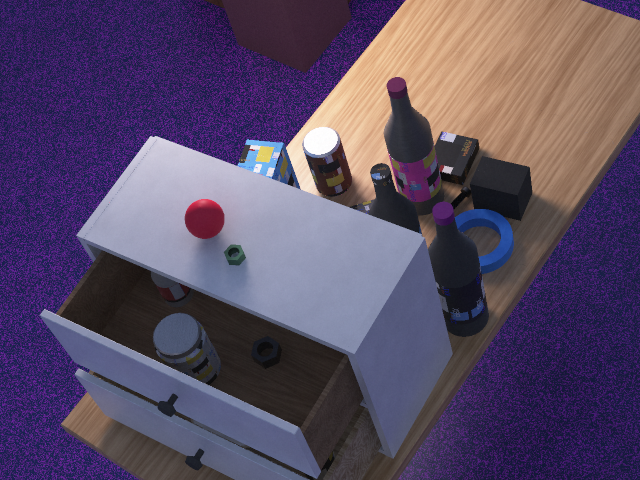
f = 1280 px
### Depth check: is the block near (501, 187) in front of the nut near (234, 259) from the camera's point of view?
no

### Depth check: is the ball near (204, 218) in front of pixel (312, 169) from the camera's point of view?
yes

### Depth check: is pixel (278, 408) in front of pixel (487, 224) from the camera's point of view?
yes

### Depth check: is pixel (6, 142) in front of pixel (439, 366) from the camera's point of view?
no

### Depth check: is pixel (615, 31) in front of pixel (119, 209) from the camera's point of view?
no

